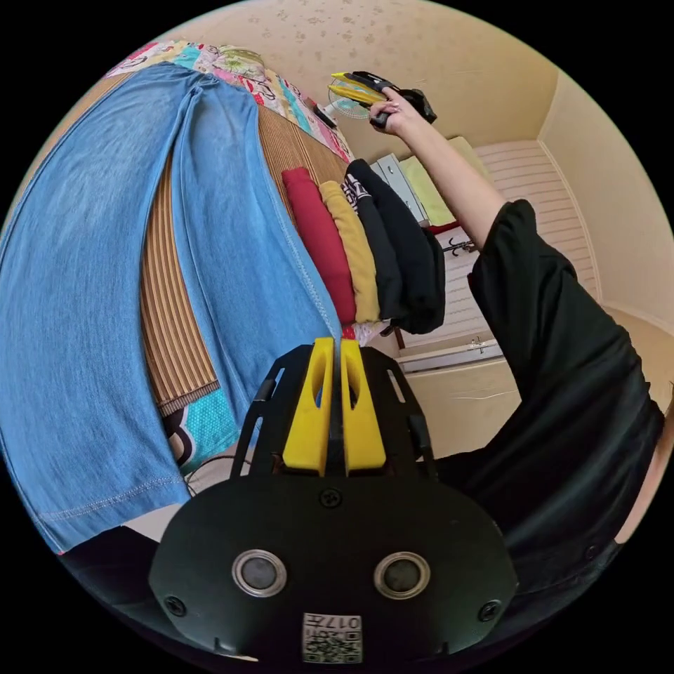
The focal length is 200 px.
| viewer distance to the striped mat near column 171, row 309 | 0.18 m |
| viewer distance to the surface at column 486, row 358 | 1.73 m |
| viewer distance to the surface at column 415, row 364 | 2.17 m |
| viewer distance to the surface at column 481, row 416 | 1.05 m |
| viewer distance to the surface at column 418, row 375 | 2.05 m |
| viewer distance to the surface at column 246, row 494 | 0.04 m |
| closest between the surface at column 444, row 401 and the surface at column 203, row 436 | The surface at column 203, row 436 |
